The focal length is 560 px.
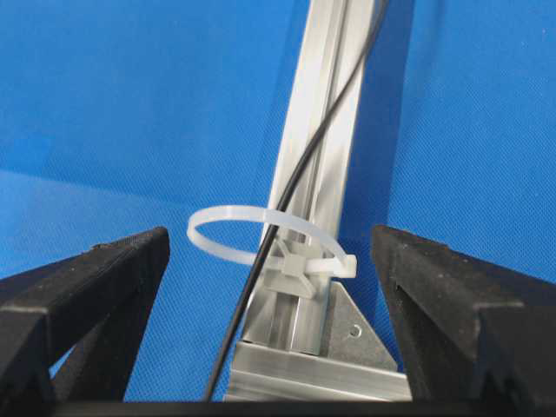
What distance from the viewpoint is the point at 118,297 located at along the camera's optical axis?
0.116 m

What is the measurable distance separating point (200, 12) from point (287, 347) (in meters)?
0.181

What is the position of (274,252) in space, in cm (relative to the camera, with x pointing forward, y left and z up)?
(21.1, 0.0, -1.3)

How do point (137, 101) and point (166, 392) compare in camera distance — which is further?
point (137, 101)

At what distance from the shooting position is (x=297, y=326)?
0.207m

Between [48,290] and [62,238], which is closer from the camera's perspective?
[48,290]

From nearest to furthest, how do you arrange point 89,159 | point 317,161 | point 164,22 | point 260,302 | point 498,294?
point 498,294, point 260,302, point 317,161, point 89,159, point 164,22

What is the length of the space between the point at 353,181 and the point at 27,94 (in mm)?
162

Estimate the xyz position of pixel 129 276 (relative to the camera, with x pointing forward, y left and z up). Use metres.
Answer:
(0.123, 0.032, -0.013)

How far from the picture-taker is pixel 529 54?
0.938ft

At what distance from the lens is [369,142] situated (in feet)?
0.877

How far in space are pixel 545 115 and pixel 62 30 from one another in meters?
0.244

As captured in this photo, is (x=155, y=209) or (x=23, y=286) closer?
(x=23, y=286)

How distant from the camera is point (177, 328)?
0.234 meters

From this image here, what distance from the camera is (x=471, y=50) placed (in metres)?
0.286

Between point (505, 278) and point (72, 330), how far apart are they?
0.075m

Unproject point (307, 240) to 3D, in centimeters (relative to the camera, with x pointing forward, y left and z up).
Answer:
(22.0, -1.3, -0.9)

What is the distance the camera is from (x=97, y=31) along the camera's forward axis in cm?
28.7

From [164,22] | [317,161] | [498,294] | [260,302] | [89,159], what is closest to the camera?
[498,294]

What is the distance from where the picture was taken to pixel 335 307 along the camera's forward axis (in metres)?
0.213

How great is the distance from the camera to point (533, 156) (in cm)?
26.5

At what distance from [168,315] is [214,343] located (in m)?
0.022

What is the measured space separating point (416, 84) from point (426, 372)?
0.190 metres
